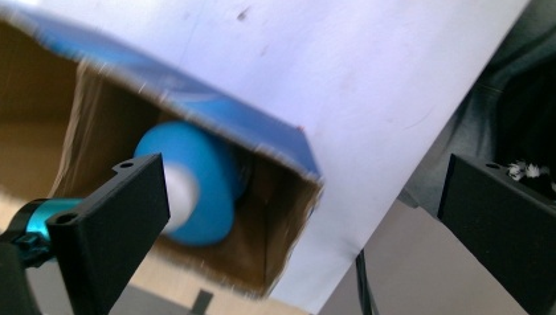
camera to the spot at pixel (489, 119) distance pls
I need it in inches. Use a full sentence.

The depth of the spot at pixel (489, 119) is 17.2 inches.

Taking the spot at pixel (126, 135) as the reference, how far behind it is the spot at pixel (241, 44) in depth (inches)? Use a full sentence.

Along the optical axis, the spot at pixel (241, 44) lies beyond the spot at pixel (126, 135) by 2.6 inches.

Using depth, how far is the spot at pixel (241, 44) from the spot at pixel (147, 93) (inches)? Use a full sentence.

From the spot at pixel (241, 44) to the spot at pixel (147, 93) it is 6.7 inches.

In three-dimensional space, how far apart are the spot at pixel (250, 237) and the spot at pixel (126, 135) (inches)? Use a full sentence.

The spot at pixel (250, 237) and the spot at pixel (126, 135) sit about 5.3 inches from each other.

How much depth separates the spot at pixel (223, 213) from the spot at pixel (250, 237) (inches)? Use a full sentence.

Compared with the spot at pixel (223, 213), the spot at pixel (250, 237) is farther from the lens by 2.9 inches.

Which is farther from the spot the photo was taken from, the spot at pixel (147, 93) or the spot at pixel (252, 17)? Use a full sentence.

Between the spot at pixel (147, 93) and the spot at pixel (252, 17), the one lying at greater depth is the spot at pixel (252, 17).

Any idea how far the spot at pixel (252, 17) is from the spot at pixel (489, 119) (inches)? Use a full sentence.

The spot at pixel (489, 119) lies at a distance from the spot at pixel (252, 17) of about 15.3 inches.

